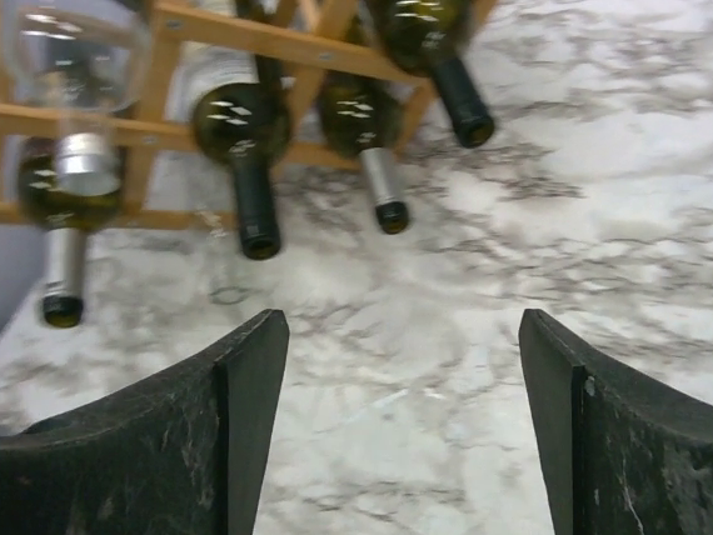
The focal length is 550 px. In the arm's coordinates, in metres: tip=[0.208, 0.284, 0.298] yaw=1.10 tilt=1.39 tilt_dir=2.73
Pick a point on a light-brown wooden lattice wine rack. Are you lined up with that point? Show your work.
Light-brown wooden lattice wine rack: pixel (309, 50)
Where the gripper would land, going straight down: (532, 467)
Offset right in the picture ≈ -0.114 m
Offset up in the picture ≈ 0.266 m
Picture right, in the arm's axes = (cos(yaw), sin(yaw)) = (cos(1.10), sin(1.10)) = (0.454, 0.891)
Picture up, in the arm's axes = (-sin(yaw), cos(yaw)) = (-0.891, 0.454)
Move = offset right × picture right + offset up × picture up = -0.114 × (0.454, 0.891) + 0.266 × (-0.891, 0.454) = (-0.289, 0.019) m
New position = tip + move = (0.208, 0.284) + (-0.289, 0.019) = (-0.081, 0.303) m
Distance to move = √((-0.289)² + 0.019²) = 0.290 m
Lined up (within 0.02 m)? 0.290 ≥ 0.02, so no
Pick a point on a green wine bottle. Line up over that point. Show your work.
Green wine bottle: pixel (65, 213)
Where the gripper would land, going straight down: (532, 467)
Offset right in the picture ≈ -0.305 m
Offset up in the picture ≈ 0.165 m
Picture right, in the arm's axes = (cos(yaw), sin(yaw)) = (cos(1.10), sin(1.10)) = (0.454, 0.891)
Picture up, in the arm's axes = (-sin(yaw), cos(yaw)) = (-0.891, 0.454)
Move = offset right × picture right + offset up × picture up = -0.305 × (0.454, 0.891) + 0.165 × (-0.891, 0.454) = (-0.285, -0.197) m
New position = tip + move = (0.208, 0.284) + (-0.285, -0.197) = (-0.077, 0.087) m
Distance to move = √((-0.285)² + (-0.197)²) = 0.346 m
Lined up before the move (within 0.02 m)? 0.346 ≥ 0.02, so no
